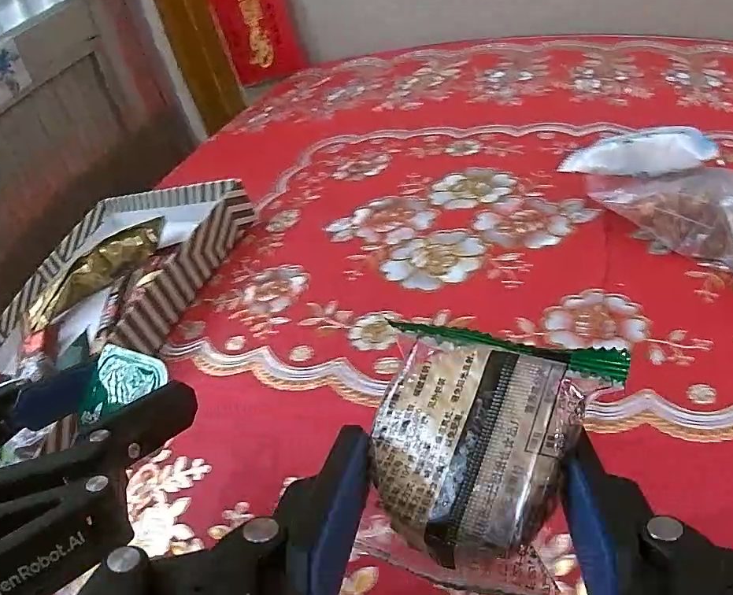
Q: Taking 40 centimetres as the threshold, is pixel (455,42) beyond it from the camera?
A: yes
Q: the depth at pixel (716,181) (centimeters)? Reply in plain English.
A: 19.2 centimetres or so.
Q: what depth is pixel (423,282) at
(Unit: centimeters) Reply in plain English.
A: About 27.1 centimetres from the camera.
Q: How far does pixel (482,247) lie from the point of view of this shot (centimeters)? Reply in plain English.
A: It's about 27.8 centimetres away.
Q: Does pixel (525,228) appear deeper in the image than pixel (243,242)?
A: no
Q: Work out how far pixel (77,255) is from pixel (423,282). (Unit: centimeters) Reply in plain English.
A: Looks like 38.0 centimetres.
Q: Pixel (77,255) is less than 90 centimetres from camera, true?
A: yes
